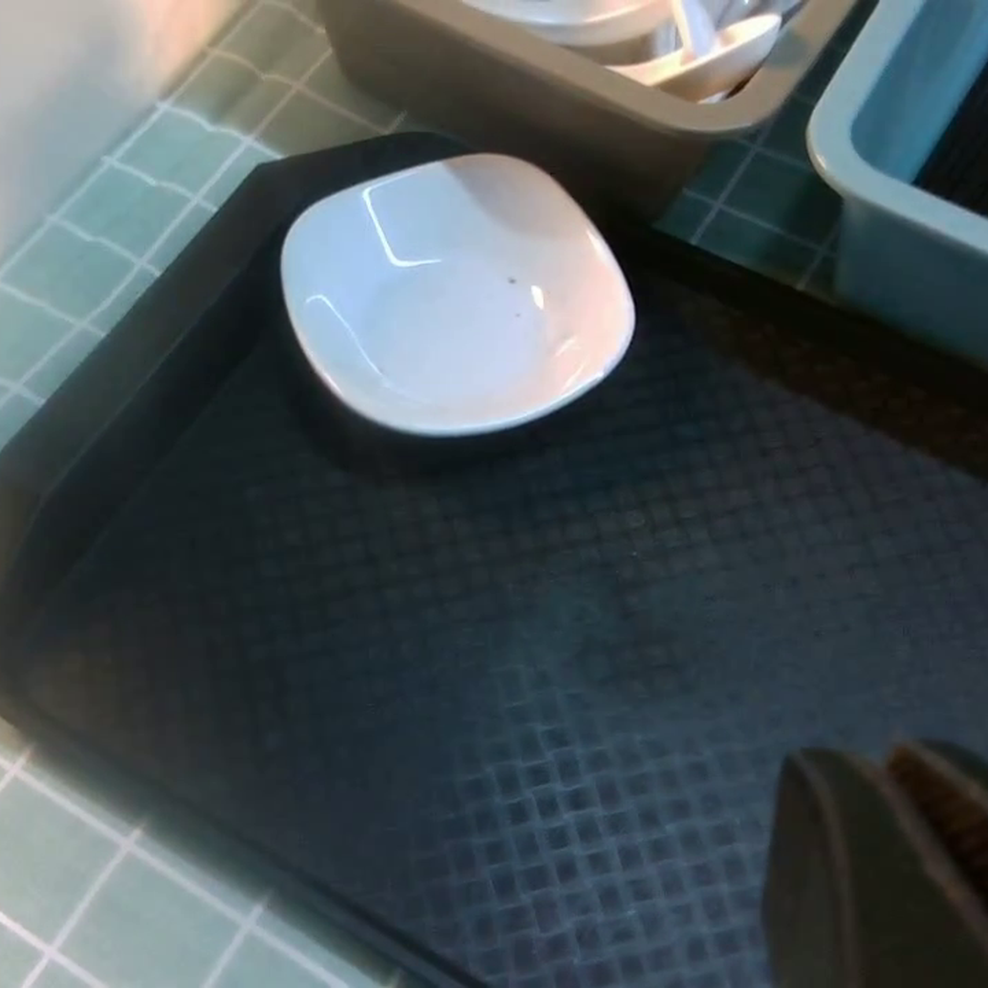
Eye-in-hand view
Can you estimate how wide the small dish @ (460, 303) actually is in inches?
5.0 inches
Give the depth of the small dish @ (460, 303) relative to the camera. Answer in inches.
19.7 inches
